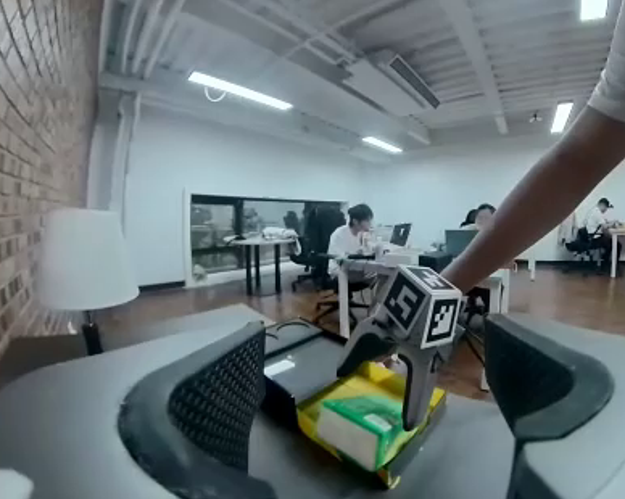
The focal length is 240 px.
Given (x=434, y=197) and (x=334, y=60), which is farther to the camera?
(x=434, y=197)

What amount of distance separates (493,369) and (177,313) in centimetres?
307.8

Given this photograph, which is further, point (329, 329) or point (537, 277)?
point (537, 277)

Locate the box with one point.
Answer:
(366, 428)

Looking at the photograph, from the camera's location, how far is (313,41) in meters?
1.792

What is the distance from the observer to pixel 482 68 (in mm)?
1740

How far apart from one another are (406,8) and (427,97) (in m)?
1.359

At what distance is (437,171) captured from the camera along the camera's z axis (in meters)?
4.160

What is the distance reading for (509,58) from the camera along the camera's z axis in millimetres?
1582

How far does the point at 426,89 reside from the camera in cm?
242.2

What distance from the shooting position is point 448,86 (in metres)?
2.494

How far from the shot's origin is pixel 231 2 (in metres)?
1.259

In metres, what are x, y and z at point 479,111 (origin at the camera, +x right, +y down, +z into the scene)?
(2.737, -2.242, 2.980)

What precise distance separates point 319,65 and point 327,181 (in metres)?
2.961

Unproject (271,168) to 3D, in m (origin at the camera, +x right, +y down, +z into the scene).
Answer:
(-0.764, -1.412, 4.197)

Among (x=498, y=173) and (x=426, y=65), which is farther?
(x=498, y=173)

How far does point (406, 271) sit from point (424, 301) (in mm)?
46

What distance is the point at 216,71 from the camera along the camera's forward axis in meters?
2.648
